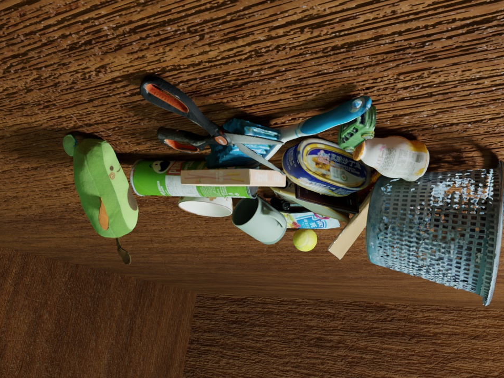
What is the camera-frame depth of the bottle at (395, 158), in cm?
71.5
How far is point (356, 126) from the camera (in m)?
0.647
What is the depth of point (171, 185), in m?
0.868
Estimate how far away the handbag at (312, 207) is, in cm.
94.7
